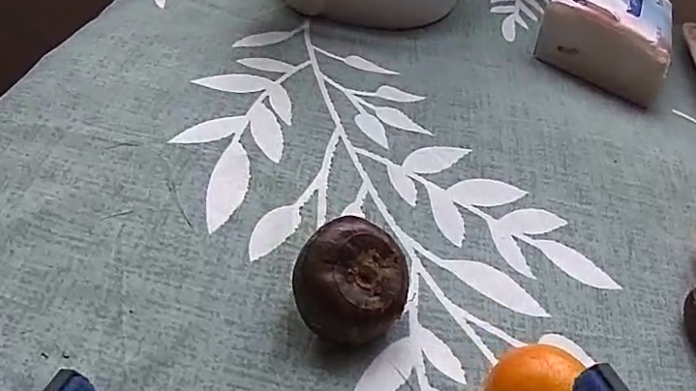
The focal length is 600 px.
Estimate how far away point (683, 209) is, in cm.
28.2
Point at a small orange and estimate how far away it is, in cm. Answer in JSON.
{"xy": [529, 387], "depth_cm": 16.3}
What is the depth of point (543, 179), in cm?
28.2
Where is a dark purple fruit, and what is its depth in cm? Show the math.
Pixel: (350, 269)
Endpoints: (307, 324), (392, 239)
Size in the image = √((392 − 307)² + (324 − 239)²) = 120 px
Real size ≈ 4.2 cm
Depth = focal length × real size ÷ size in the image = 600 × 4.2 ÷ 120 = 21.0 cm
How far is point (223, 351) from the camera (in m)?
0.194
